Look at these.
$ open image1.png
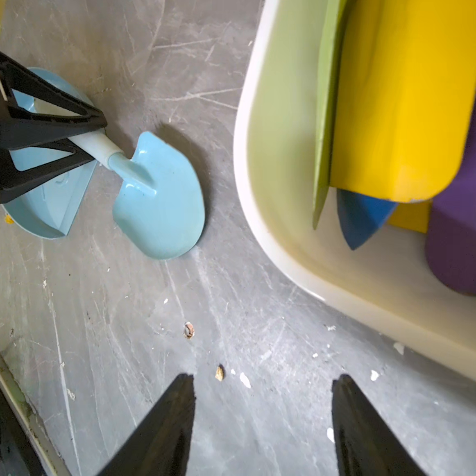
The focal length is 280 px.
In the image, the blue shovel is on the left.
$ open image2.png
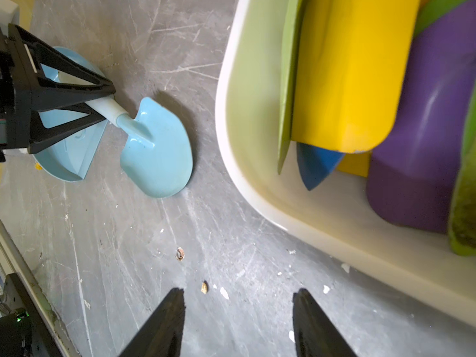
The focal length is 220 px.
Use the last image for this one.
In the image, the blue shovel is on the left.
